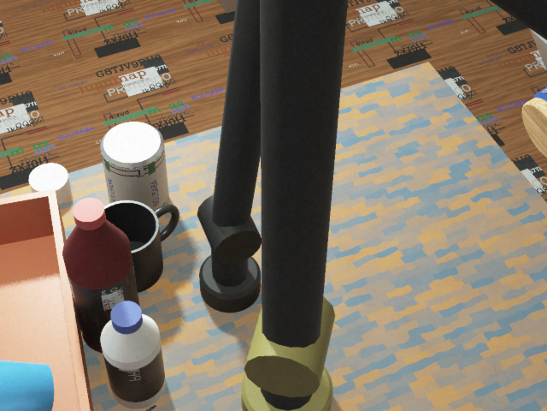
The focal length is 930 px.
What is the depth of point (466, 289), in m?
1.099
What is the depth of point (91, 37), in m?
2.320
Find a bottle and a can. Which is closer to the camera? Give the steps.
Bottle: pixel (97, 269), depth ≈ 91.7 cm
Can: pixel (135, 164), depth ≈ 106.7 cm
Comparison: 91.7 < 106.7
Answer: bottle
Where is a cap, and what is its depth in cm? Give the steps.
Location: (50, 180)
Edges: (31, 172), (70, 189)
Apparent span = √((70 − 31)² + (189 − 172)²) = 43 px
Real span ≈ 5.3 cm
Depth = focal length × real span ÷ apparent span = 930 × 5.3 ÷ 43 = 114.6 cm
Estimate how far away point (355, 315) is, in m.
1.072
